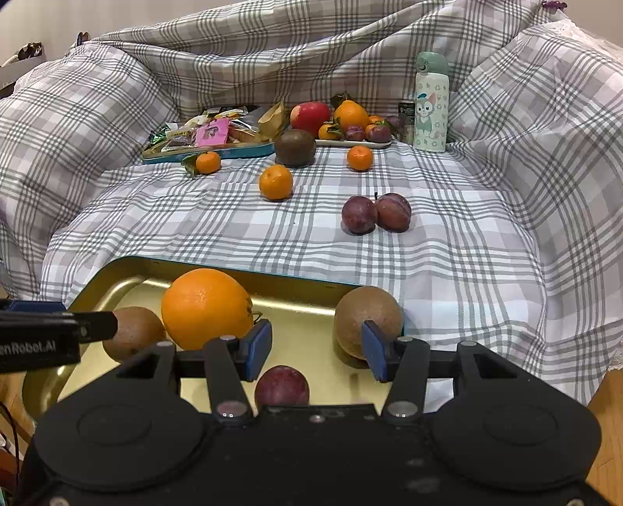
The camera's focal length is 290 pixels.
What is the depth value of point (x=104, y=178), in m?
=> approx. 0.464 metres
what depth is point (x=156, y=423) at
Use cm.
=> approx. 4.6 centimetres
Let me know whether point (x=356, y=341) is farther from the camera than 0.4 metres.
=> no
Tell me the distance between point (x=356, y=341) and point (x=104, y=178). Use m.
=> approx. 0.580 metres
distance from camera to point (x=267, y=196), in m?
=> approx. 0.364 metres
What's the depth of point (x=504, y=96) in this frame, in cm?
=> approx. 32.8 centimetres
